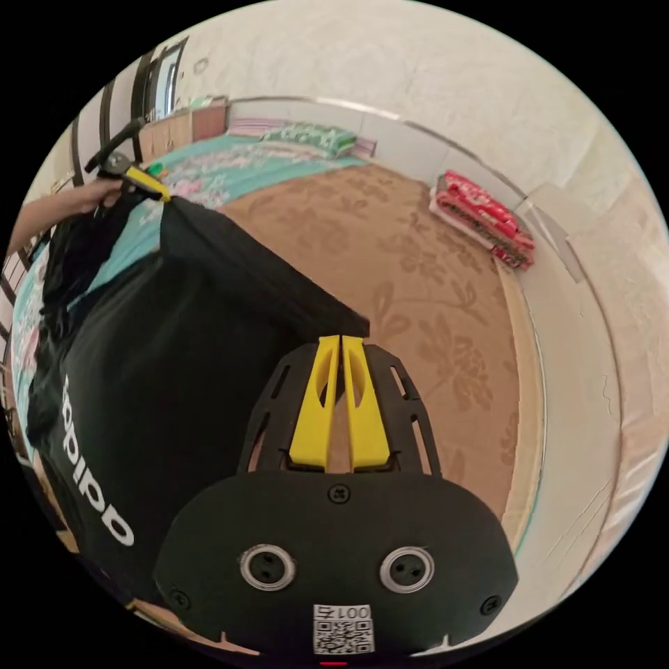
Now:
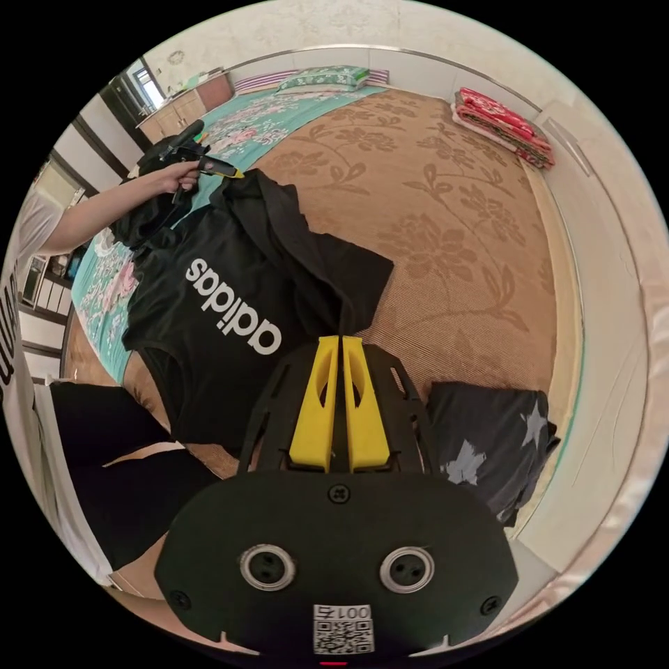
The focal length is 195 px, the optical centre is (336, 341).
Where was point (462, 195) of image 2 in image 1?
[421, 337]
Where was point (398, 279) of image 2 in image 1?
hidden
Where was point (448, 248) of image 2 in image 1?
hidden
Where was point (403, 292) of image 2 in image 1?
hidden
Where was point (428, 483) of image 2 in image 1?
on the gripper
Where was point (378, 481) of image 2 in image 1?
on the gripper
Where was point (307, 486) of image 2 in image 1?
on the gripper
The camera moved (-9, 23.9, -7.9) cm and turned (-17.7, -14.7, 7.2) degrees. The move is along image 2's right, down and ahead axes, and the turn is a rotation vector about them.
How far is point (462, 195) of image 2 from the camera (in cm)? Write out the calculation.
In image 1: (421, 337)
Lens distortion: too large to triangulate
Depth by eye ≈ 34.5 cm
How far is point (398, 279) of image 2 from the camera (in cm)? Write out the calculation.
In image 1: hidden, so can't triangulate
Depth by eye ≈ 32.9 cm
